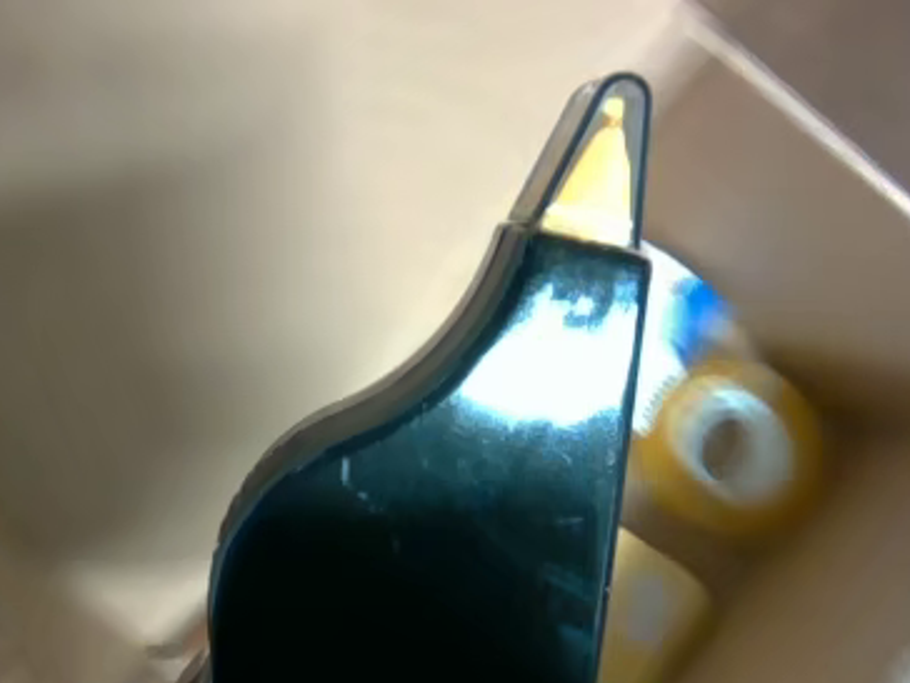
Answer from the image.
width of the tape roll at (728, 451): 6 centimetres.
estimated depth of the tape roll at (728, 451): 27 centimetres.
